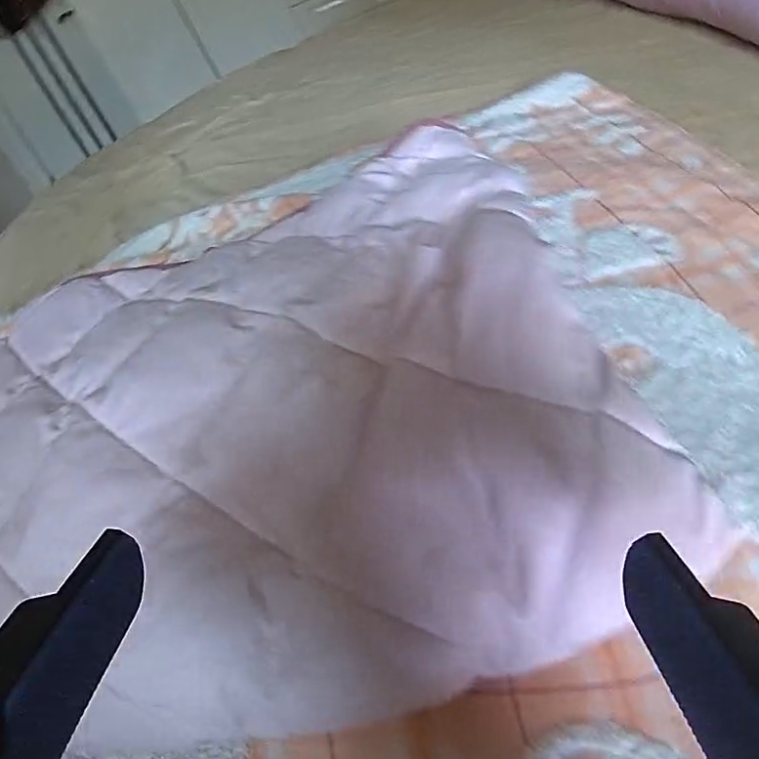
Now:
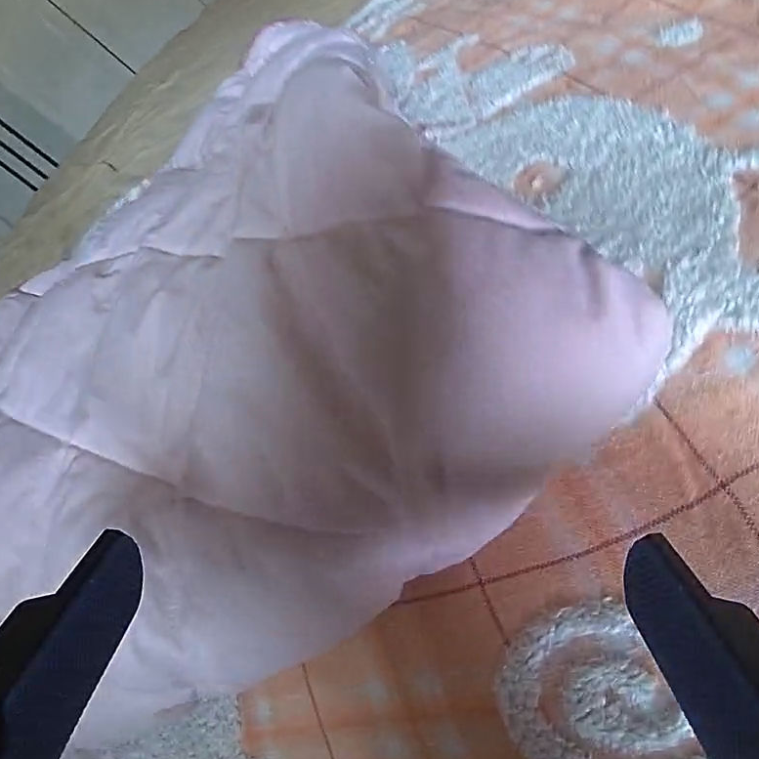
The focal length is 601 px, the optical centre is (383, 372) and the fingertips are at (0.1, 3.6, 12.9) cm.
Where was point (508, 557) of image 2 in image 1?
[541, 676]
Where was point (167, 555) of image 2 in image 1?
[277, 616]
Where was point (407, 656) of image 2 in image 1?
[435, 738]
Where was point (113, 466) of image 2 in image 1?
[231, 522]
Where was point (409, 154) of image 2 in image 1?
[589, 355]
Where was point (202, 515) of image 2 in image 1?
[322, 594]
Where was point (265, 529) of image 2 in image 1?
[373, 617]
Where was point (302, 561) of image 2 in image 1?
[391, 647]
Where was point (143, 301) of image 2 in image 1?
[290, 376]
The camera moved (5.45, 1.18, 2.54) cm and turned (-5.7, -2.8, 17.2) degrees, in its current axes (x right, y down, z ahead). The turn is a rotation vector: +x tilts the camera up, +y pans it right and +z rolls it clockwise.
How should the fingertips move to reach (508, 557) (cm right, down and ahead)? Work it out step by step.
In image 1: (541, 676)
Lens distortion: too large to triangulate
Depth by eye ≈ 16.5 cm
Right of the camera ≈ 3.6 cm
Down from the camera ≈ 5.3 cm
Offset = (right, down, depth) − fingertips = (3.6, 5.3, 16.5) − (0.1, 3.6, 12.9) = (3.5, 1.7, 3.6) cm
Would closing now pinch that exact spot? no
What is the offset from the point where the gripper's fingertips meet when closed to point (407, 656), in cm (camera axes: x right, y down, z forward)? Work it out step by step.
In image 1: (435, 738)
Lens distortion: too large to triangulate
Depth by eye ≈ 16.8 cm
Right of the camera ≈ 0.7 cm
Down from the camera ≈ 8.7 cm
Offset = (right, down, depth) − fingertips = (0.7, 8.7, 16.8) − (0.1, 3.6, 12.9) = (0.6, 5.1, 3.9) cm
Would closing now pinch that exact spot? no
